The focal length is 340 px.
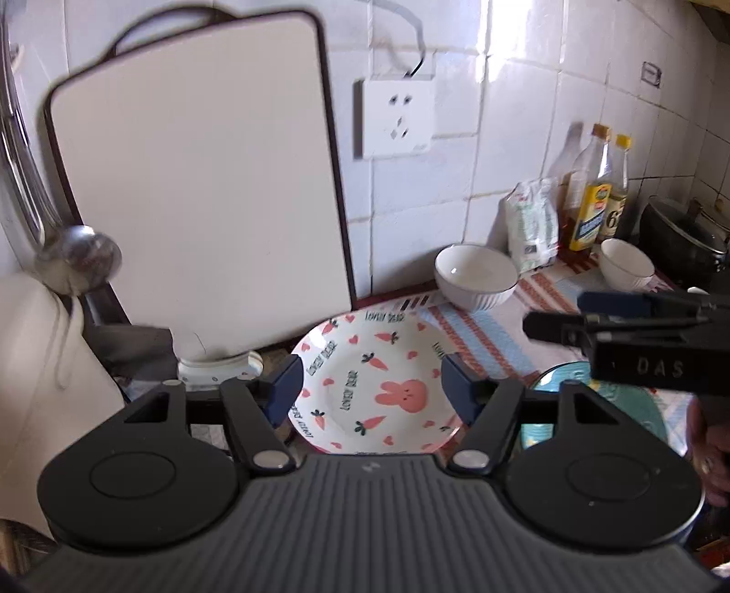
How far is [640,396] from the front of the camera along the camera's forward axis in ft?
0.955

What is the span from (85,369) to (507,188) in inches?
23.40

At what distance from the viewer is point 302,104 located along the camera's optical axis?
27.9 centimetres

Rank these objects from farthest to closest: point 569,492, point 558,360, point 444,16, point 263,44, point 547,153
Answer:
point 547,153
point 558,360
point 444,16
point 263,44
point 569,492

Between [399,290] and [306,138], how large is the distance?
10.80 inches

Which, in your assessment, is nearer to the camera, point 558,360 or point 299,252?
point 299,252

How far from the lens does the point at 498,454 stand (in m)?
0.061

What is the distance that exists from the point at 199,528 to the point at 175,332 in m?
0.363

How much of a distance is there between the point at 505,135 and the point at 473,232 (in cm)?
16.0

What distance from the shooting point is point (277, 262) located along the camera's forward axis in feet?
1.162

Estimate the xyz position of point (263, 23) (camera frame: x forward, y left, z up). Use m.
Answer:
(0.223, 0.091, 0.226)

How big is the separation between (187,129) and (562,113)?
0.519m

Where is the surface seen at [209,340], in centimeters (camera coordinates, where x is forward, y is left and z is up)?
(36.7, 18.7, -7.0)

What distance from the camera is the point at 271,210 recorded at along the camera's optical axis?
0.323m

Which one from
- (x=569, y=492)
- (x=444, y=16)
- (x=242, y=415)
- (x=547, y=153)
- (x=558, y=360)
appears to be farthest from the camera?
(x=547, y=153)

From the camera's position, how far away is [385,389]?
36.6 centimetres

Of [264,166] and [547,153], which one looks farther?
[547,153]

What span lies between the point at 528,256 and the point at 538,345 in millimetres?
160

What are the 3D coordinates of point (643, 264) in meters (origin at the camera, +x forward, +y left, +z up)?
(0.482, -0.516, 0.031)

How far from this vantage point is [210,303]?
1.134 ft

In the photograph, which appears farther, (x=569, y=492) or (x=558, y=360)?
(x=558, y=360)

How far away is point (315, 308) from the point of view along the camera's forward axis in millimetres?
404

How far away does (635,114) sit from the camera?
489mm
